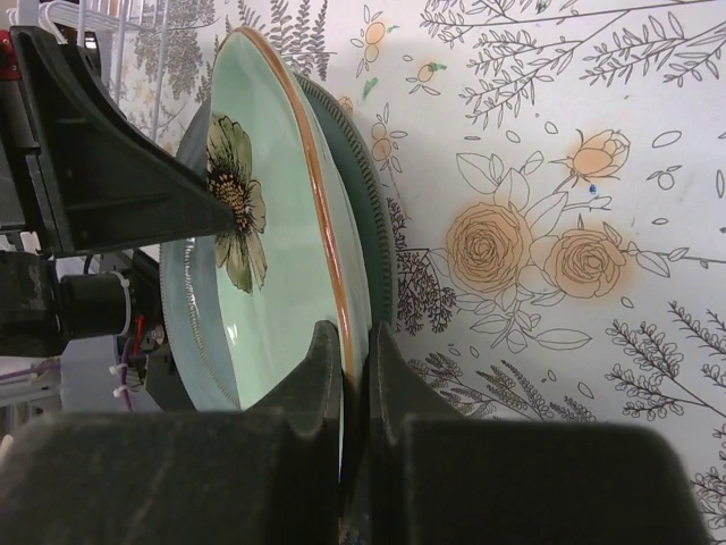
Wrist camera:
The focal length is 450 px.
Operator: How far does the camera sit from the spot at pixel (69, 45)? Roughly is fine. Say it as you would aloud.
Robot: two hundred twenty-three millimetres
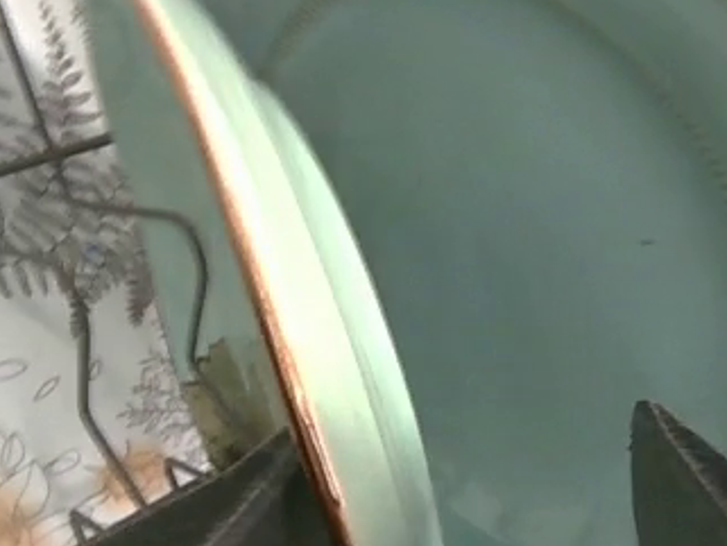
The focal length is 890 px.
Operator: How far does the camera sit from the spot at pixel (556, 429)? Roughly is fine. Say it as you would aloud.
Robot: two hundred fourteen millimetres
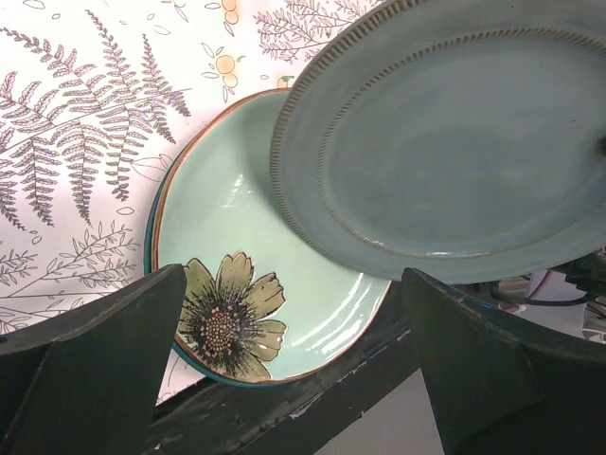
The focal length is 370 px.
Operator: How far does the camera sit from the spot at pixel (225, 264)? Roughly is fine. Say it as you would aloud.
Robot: two hundred thirty-eight millimetres
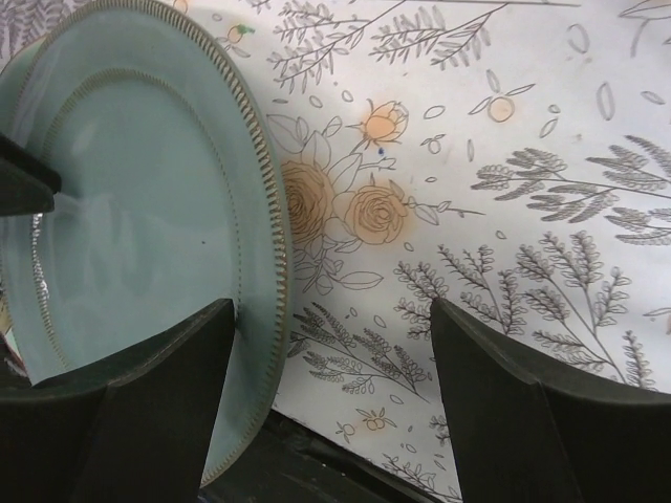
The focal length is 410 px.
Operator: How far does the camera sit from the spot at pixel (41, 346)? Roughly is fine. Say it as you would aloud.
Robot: two hundred thirty-nine millimetres
